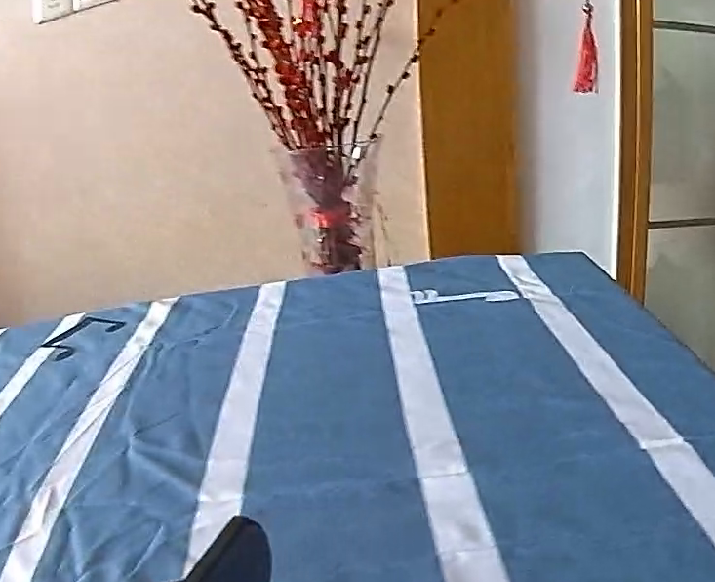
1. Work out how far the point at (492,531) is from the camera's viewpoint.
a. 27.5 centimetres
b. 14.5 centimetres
a
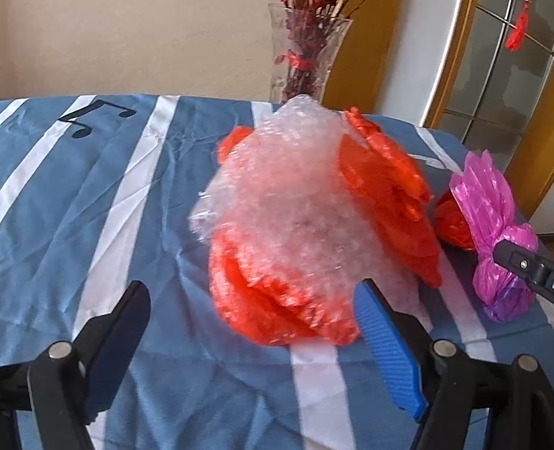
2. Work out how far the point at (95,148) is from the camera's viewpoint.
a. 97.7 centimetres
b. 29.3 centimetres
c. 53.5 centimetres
b
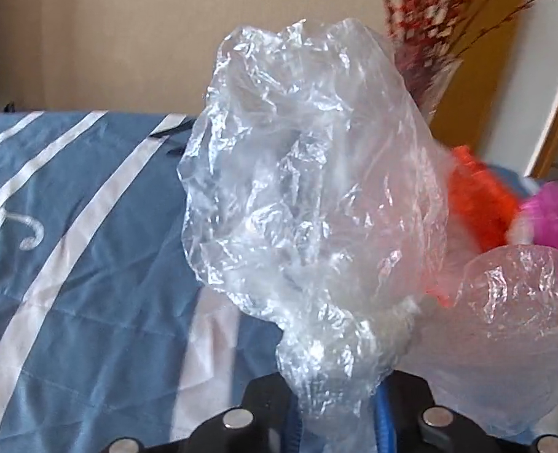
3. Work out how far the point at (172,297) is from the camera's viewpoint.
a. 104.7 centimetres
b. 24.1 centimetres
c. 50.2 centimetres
b
